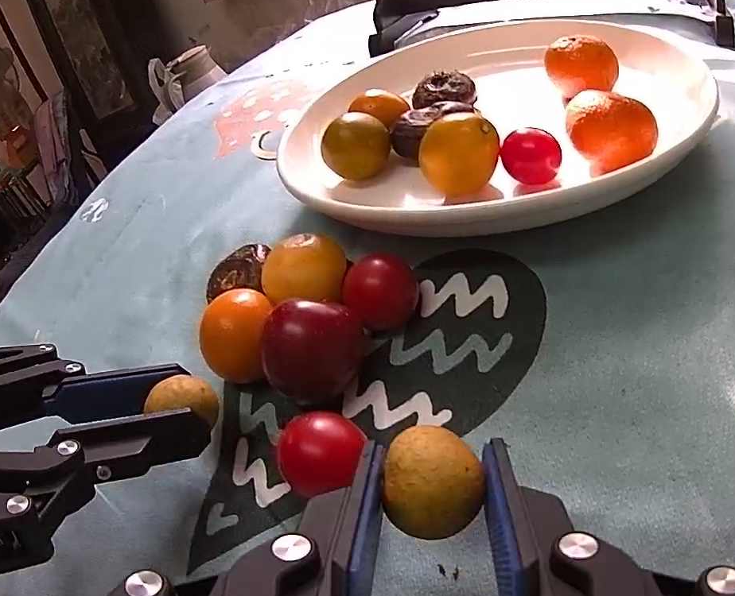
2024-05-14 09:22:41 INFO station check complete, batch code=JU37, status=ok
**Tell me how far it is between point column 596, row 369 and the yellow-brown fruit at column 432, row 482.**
78 mm

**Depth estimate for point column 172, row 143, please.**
453 mm

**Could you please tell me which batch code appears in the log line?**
JU37

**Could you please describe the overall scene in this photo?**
Two dark grippers each hold a small yellow-brown round fruit above a table with a light blue patterned cloth. A cluster of red, orange and dark wrinkled fruits sits on the cloth, and more fruits rest on a white plate behind it. Part of a room with a pale jug is visible in the background.

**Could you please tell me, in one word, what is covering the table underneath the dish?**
Tablecloth

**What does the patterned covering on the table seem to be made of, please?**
Fabric or similar cloth

